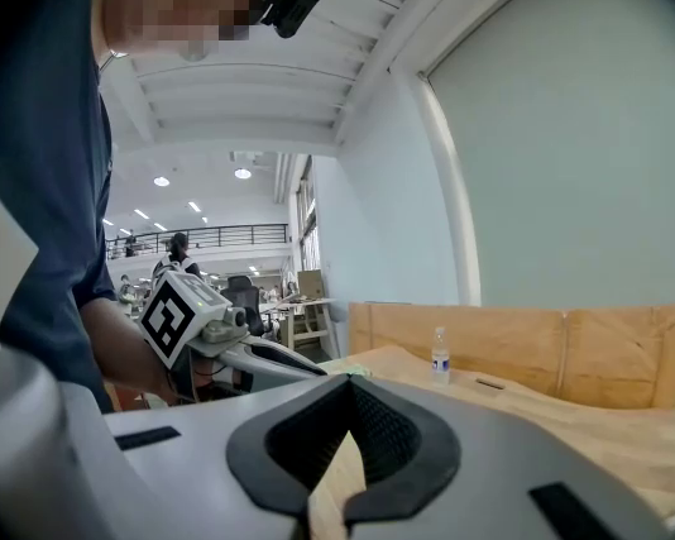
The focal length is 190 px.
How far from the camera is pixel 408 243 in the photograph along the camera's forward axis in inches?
45.42

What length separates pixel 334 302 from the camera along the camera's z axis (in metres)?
2.58

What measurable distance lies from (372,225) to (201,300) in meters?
1.51

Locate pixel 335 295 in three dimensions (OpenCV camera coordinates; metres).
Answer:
(-0.028, 0.334, 2.516)

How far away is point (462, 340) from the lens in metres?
0.72

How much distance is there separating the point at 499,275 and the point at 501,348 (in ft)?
1.27

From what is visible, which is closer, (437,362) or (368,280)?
(437,362)

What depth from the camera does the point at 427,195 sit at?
0.97 metres

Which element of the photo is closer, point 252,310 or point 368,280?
point 368,280

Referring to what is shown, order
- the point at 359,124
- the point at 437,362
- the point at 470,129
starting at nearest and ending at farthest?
the point at 437,362, the point at 470,129, the point at 359,124

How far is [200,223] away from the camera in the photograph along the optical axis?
5.58 metres

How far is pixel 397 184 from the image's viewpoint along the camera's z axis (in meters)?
1.21

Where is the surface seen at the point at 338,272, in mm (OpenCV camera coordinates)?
(7, 31, 2402)

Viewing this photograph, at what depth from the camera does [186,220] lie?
5.41 meters

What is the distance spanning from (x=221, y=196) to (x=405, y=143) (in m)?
6.26

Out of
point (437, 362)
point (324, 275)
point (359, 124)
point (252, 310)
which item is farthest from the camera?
point (324, 275)

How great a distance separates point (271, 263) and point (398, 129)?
558.5 centimetres

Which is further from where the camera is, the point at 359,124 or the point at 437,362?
the point at 359,124

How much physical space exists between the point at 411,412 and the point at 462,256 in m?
0.99

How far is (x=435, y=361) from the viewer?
61.2 centimetres

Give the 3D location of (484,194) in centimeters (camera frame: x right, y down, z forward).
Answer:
(74.7, -41.0, 79.6)

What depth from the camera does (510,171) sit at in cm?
65.4

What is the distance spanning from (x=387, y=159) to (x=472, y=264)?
0.97 meters
